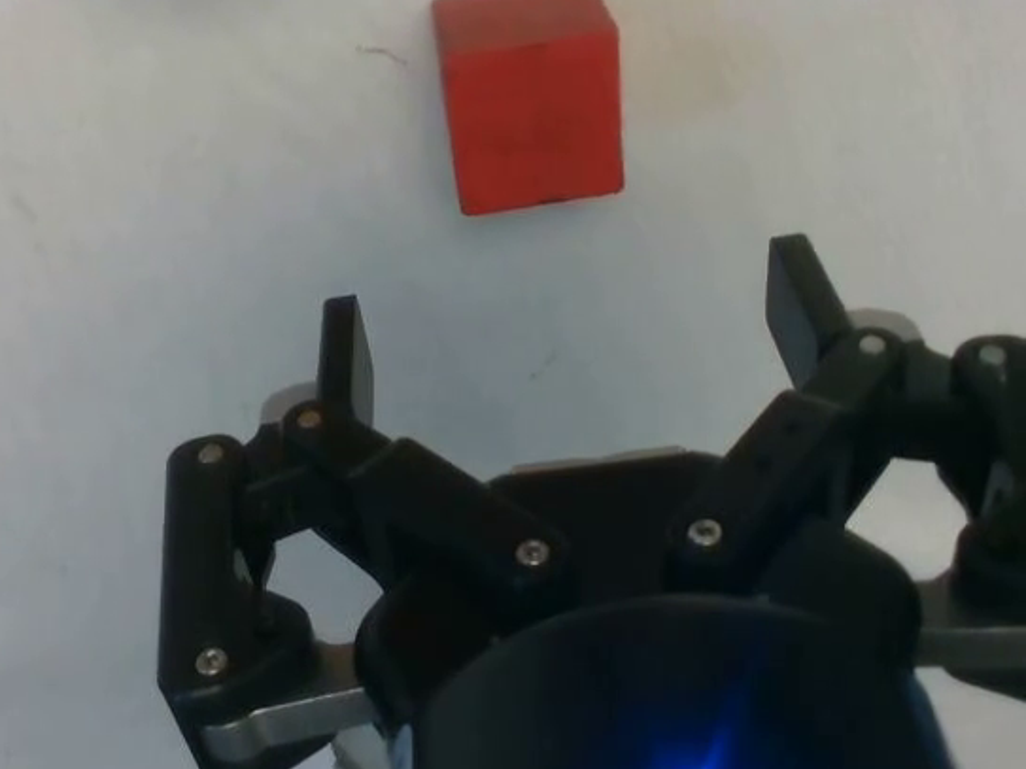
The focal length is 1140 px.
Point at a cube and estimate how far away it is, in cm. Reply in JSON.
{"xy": [528, 91], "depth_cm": 31.9}
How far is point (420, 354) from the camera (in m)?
0.43
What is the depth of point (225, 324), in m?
0.42
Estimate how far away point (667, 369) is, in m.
0.44
